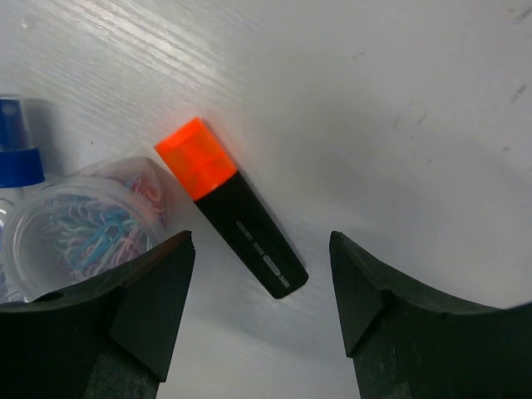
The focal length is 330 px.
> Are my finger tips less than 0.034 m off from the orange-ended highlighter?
Yes.
